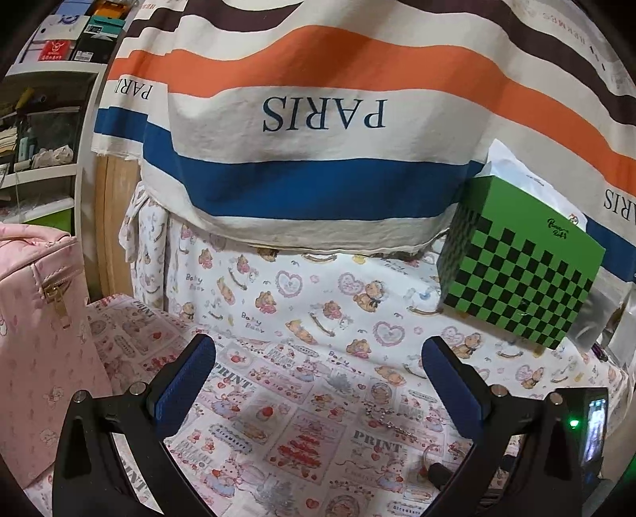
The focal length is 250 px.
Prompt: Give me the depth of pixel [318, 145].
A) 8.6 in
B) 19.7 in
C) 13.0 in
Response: A)

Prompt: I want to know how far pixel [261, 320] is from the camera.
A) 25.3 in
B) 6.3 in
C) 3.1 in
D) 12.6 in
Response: D)

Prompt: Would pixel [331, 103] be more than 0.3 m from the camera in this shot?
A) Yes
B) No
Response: B)

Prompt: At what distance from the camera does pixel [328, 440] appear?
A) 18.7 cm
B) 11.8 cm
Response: A)

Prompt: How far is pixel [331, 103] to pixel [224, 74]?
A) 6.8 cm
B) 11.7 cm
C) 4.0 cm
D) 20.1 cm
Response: B)

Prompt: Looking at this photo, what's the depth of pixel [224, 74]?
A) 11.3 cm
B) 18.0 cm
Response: B)

